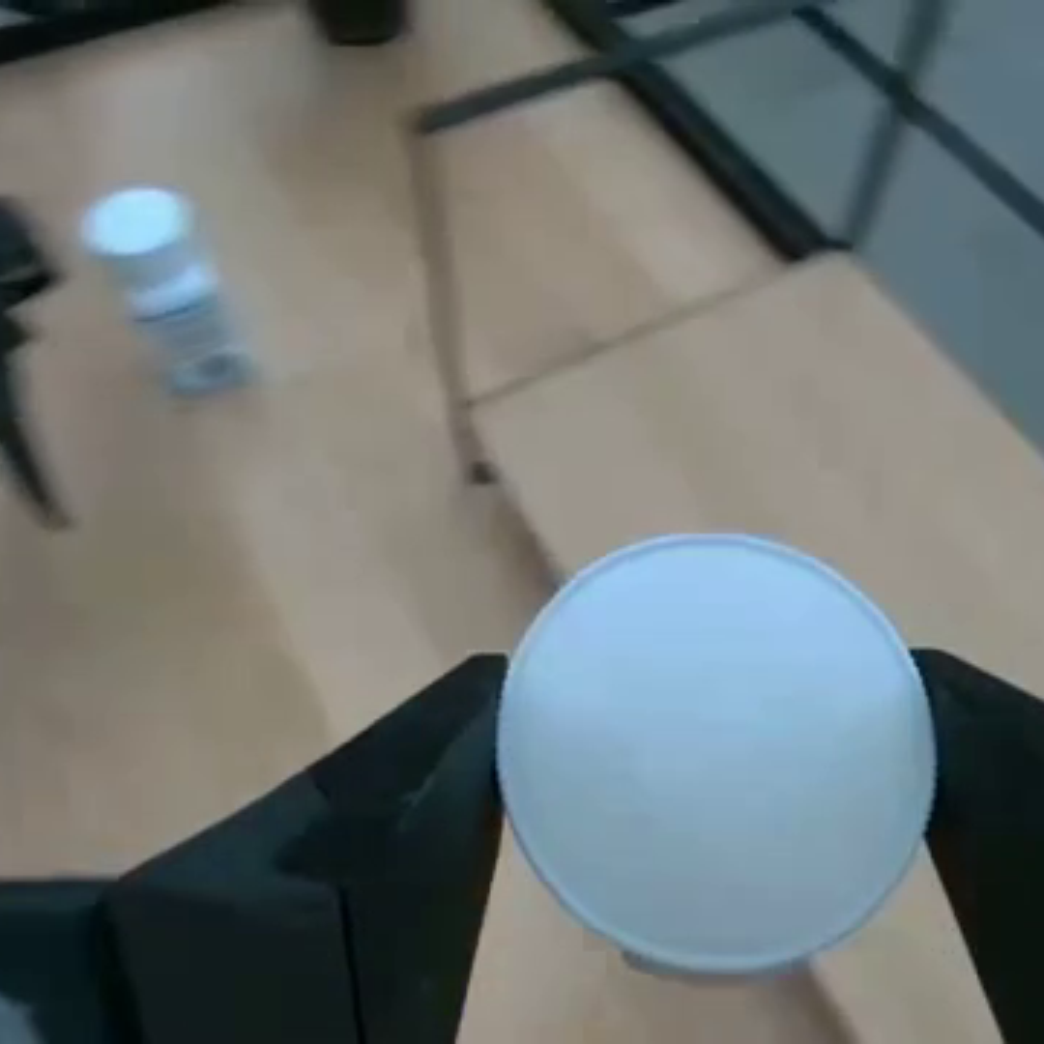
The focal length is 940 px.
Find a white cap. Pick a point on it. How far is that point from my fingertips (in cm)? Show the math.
Where the fingertips would meet: at (701, 687), depth ≈ 10.9 cm
White cap: at (711, 726), depth ≈ 9.7 cm
Ahead = object depth - fingertip depth = 9.7 - 10.9 = -1.2 cm
Right of the fingertips ≈ 0.0 cm
Down from the fingertips ≈ 0.2 cm
Straight-line distance = √(ahead² + right² + down²) = √((-1.2)² + 0.0² + 0.2²) = 1.2 cm
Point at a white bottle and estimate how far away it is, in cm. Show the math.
Position in the image: (137, 221)
Edges: (123, 189), (204, 394)
Size in pixels = √((204 - 123)² + (394 - 189)²) = 220 px
Real size ≈ 9.1 cm
Depth = focal length × real size / size in pixels = 940 × 9.1 / 220 = 38.9 cm
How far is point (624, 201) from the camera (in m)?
0.509
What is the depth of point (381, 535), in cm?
40.1
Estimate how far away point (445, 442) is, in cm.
42.6
